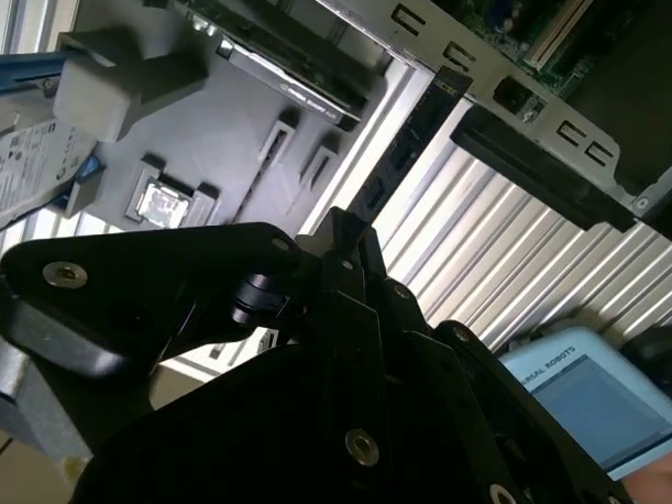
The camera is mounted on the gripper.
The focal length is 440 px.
please estimate depth for the surface at [577, 178]
I need it in metres. about 0.192 meters
please estimate depth for the surface at [374, 439]
I need it in metres. about 0.065 meters
please estimate depth for the surface at [594, 40]
I need it in metres. about 0.288 meters
please estimate depth for the surface at [544, 368]
I need it in metres. about 0.407 meters
please estimate depth for the surface at [189, 304]
I need it in metres. about 0.091 meters
please estimate depth for the surface at [152, 339]
I need it in metres. about 0.069 meters
